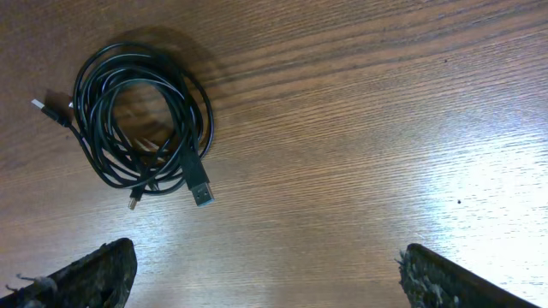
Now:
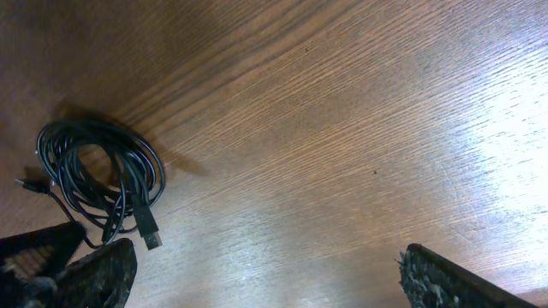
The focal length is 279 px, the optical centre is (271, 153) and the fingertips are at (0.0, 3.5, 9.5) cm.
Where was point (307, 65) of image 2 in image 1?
[439, 76]
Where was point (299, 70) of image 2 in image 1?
[427, 79]
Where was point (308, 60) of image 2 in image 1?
[442, 71]
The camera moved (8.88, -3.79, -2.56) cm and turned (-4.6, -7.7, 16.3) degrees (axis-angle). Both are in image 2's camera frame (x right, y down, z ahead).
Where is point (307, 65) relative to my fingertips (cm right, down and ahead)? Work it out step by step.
In image 1: (439, 76)
Lens distortion: small
Without the rotation = (439, 76) rotated by (4.6, 7.7, -16.3) degrees = (465, -13)
Disparity in x = 465 - 307 = 158 px
Pixels from centre = 465 - 271 = 194 px
Depth = (focal length * move right - pixels from centre * move ahead) / disparity = (279 * 8.88 - 194 * (-2.56)) / 158 = (2477.52 - (-496.64)) / 158 = 2974.16 / 158 = 18.8 cm
Right of the camera = (x - centre x) * depth / focal length = (307 - 271) * 18.8 / 279 = 2.4 cm
Down from the camera = (y - centre y) * depth / focal length = (65 - 153) * 18.8 / 279 = -5.9 cm
Offset = (right, down, depth) - fingertips = (2.4, -5.9, 18.8) - (0.0, 3.5, 9.5) = (2.4, -9.4, 9.3) cm
Between the fingers? no
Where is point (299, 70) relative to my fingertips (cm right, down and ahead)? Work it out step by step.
In image 1: (427, 79)
Lens distortion: small
Without the rotation = (427, 79) rotated by (4.6, 7.7, -16.3) degrees = (451, -5)
Disparity in x = 451 - 299 = 152 px
Pixels from centre = 451 - 271 = 180 px
Depth = (focal length * move right - pixels from centre * move ahead) / disparity = (279 * 8.88 - 180 * (-2.56)) / 152 = (2477.52 - (-460.8)) / 152 = 2938.32 / 152 = 19.3 cm
Right of the camera = (x - centre x) * depth / focal length = (299 - 271) * 19.3 / 279 = 1.9 cm
Down from the camera = (y - centre y) * depth / focal length = (70 - 153) * 19.3 / 279 = -5.7 cm
Offset = (right, down, depth) - fingertips = (1.9, -5.7, 19.3) - (0.0, 3.5, 9.5) = (1.9, -9.2, 9.8) cm
Between the fingers? no
